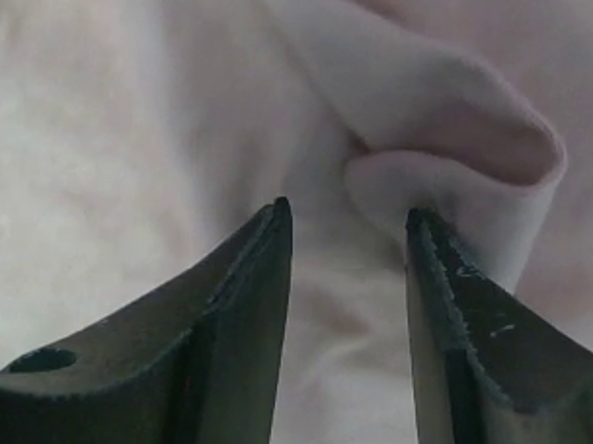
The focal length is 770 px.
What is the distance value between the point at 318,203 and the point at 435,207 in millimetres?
24

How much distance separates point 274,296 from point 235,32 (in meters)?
0.05

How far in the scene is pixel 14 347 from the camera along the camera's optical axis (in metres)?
0.19

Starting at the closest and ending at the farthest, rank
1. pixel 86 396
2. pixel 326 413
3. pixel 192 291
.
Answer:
1. pixel 86 396
2. pixel 192 291
3. pixel 326 413

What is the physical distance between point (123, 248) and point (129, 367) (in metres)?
0.10

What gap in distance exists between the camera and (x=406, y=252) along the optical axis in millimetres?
153

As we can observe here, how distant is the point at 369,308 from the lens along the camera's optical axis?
6.96 inches

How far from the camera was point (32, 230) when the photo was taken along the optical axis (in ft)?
0.55

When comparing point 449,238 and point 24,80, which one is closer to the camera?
point 449,238

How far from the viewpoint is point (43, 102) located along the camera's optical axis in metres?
0.15

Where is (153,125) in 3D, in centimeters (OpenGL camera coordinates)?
(-2.7, 1.8, -14.7)

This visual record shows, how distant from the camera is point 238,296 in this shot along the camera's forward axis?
0.10 metres

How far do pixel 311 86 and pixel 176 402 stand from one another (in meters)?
0.08

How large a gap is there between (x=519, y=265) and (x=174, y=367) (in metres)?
0.10

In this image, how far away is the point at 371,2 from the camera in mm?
129

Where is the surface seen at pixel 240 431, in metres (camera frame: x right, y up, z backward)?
(-0.007, -0.026, -0.101)

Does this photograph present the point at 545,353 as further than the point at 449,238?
No

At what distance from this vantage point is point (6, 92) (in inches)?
5.81

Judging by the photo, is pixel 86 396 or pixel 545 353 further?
pixel 545 353

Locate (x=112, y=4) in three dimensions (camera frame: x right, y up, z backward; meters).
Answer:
(-0.032, 0.038, -0.134)

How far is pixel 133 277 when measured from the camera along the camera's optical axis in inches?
6.88

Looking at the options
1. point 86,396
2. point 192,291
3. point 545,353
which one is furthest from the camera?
point 192,291

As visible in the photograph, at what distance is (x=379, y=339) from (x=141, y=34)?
0.09 meters
